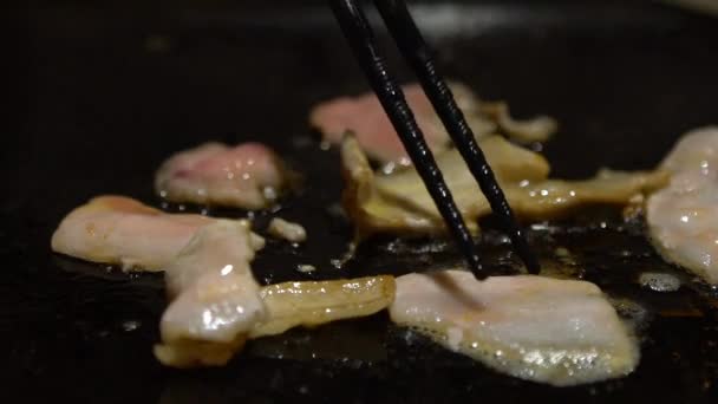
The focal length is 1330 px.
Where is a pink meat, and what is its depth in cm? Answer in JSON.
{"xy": [125, 233], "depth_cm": 31.4}
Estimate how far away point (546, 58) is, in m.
0.432
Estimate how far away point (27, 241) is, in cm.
32.6
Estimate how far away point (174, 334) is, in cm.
27.7
